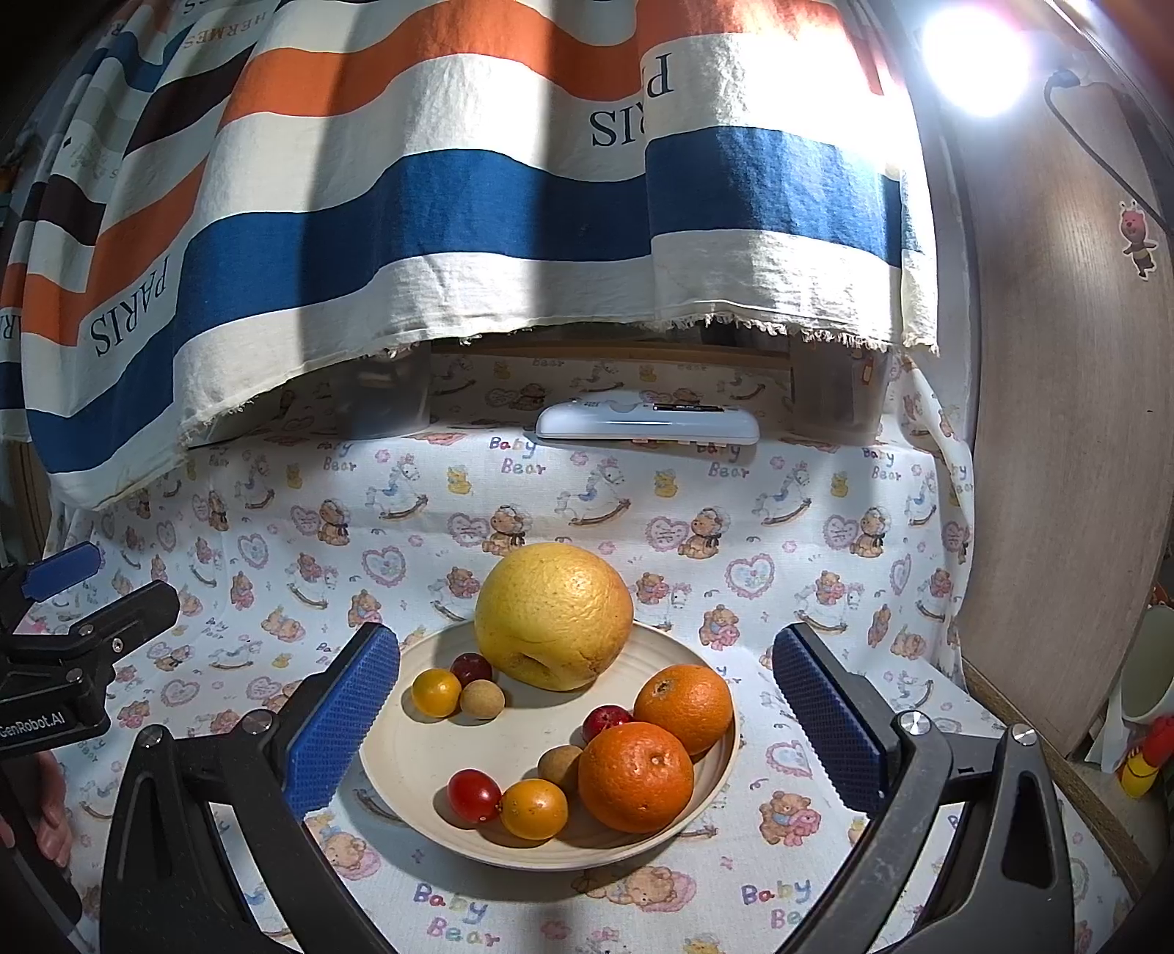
Tell me: the white remote or the large yellow grapefruit, which is nearer the camera? Reply in plain English.
Answer:
Weighing the white remote against the large yellow grapefruit for camera distance, the nearer is the large yellow grapefruit.
How wide is the large yellow grapefruit from the gripper's point of view? Reply in plain English.
Answer:
The large yellow grapefruit has a width of 0.085 m.
What's the camera depth reading for the cream plate? Reply in plain English.
Answer:
The range from the camera to the cream plate is 0.186 m.
